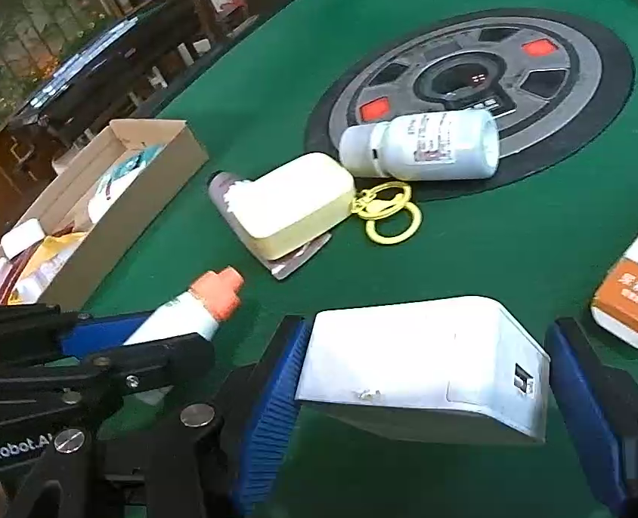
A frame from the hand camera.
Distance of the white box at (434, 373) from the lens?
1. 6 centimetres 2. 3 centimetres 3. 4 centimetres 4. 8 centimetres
4.

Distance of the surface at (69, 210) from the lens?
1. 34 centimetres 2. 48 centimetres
2.

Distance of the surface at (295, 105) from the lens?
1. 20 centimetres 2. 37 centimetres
2.

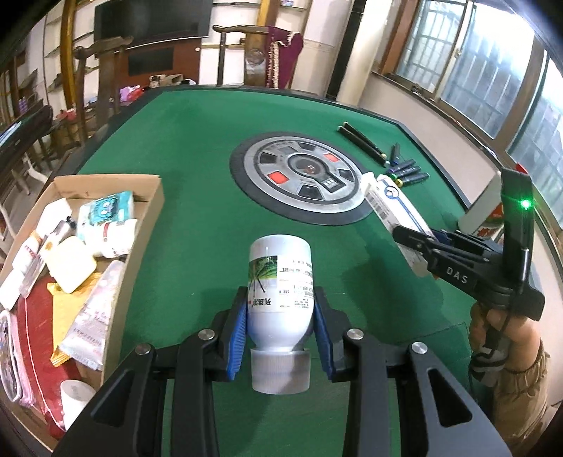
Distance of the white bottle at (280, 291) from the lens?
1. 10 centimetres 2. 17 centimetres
1.

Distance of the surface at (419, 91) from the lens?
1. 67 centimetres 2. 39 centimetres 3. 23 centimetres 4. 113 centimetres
4.

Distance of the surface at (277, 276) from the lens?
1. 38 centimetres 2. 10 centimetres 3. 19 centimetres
2.

